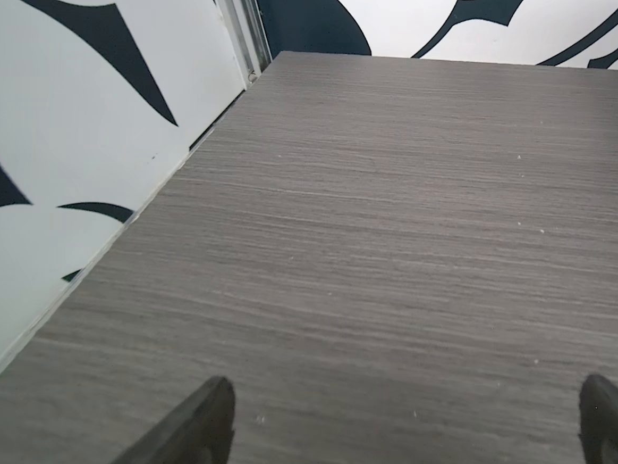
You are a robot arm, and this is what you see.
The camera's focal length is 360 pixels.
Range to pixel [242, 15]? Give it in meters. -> Depth: 0.439 m.
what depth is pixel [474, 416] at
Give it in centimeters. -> The camera is 15.7 cm from pixel [474, 416].
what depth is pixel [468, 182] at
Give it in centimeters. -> Estimated at 24.8 cm.
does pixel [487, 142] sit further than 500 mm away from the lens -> No
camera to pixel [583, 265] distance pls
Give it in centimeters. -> It's 18.4 cm away.
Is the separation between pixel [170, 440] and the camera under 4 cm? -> No
